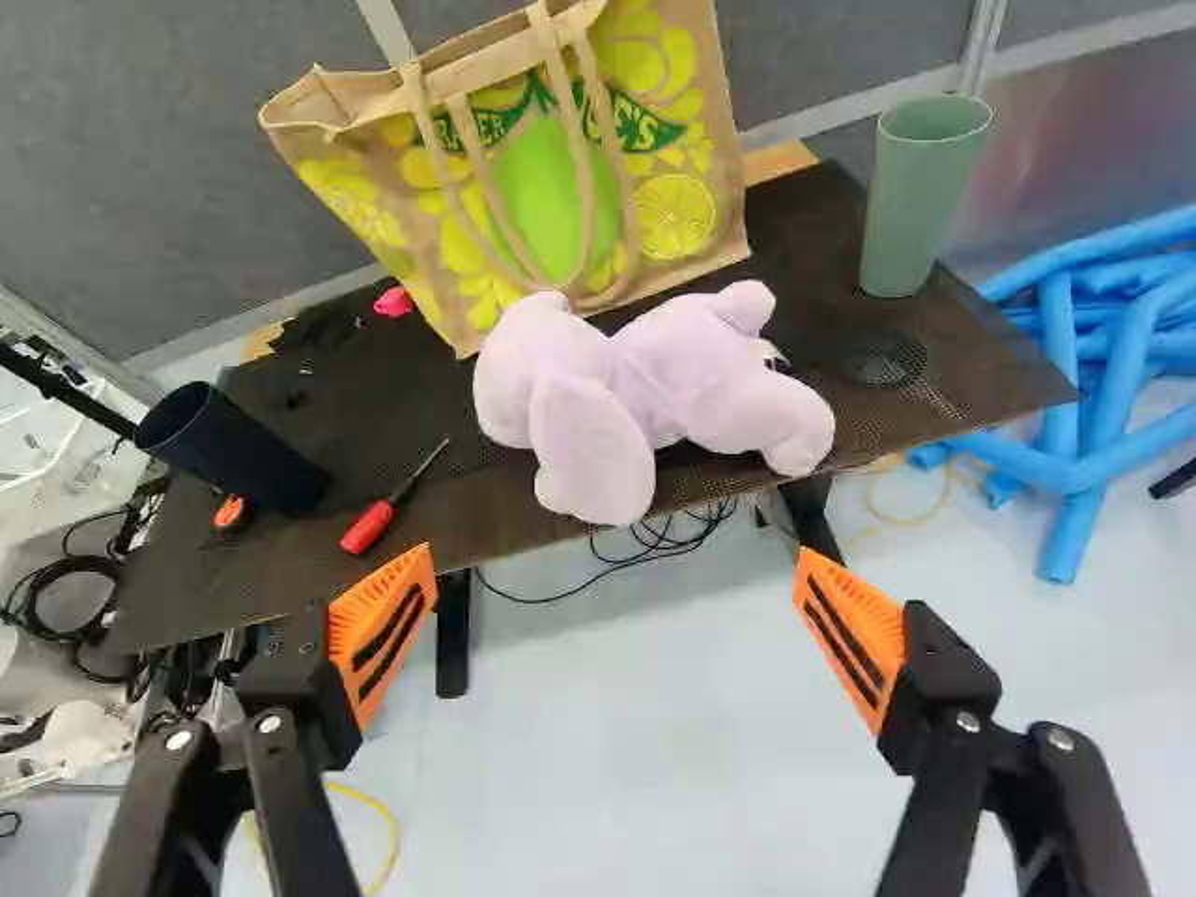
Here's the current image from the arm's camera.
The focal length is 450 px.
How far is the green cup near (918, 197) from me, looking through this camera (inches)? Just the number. 15.9
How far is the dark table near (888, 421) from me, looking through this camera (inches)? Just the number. 16.7
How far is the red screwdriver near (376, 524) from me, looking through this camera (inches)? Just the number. 19.5
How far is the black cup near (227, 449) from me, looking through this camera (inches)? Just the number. 17.9
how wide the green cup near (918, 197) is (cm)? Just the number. 8.2
